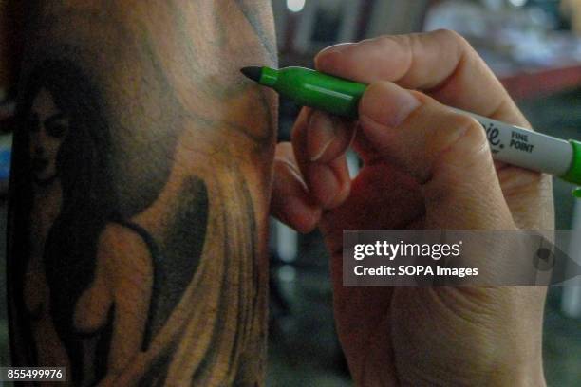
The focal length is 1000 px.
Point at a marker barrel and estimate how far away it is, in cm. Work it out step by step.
Pixel: (525, 146)
Edge pixels: (451, 108), (571, 164)
Apparent size = sqrt((571 - 451)^2 + (164 - 108)^2) = 132 px
True size ≈ 4.2 cm
Depth = focal length * true size / apparent size = 1000 * 4.2 / 132 = 31.8 cm
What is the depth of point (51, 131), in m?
0.26
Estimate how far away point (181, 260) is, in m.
0.27
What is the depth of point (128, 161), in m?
0.26
